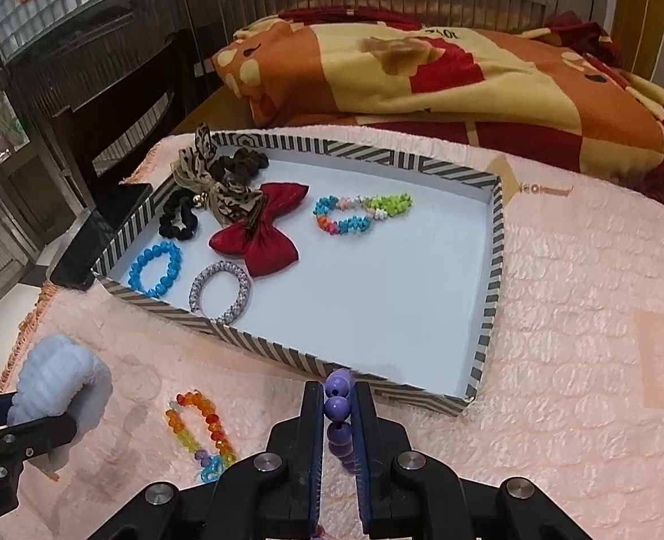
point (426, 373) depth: 23cm
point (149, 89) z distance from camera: 52cm
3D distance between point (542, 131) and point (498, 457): 34cm
